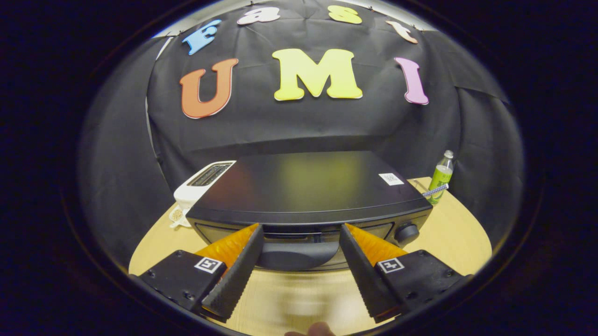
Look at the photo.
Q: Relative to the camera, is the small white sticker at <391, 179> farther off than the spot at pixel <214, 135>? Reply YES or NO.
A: NO.
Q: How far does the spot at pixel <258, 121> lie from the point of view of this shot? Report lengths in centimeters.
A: Approximately 51.9 cm.
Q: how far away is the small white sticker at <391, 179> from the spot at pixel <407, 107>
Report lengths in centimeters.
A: Approximately 58.3 cm.
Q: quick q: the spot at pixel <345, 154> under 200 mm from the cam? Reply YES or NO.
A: NO.
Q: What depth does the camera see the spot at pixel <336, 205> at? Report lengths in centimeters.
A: Approximately 16.0 cm.
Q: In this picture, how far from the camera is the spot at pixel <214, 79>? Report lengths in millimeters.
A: Approximately 442 mm.
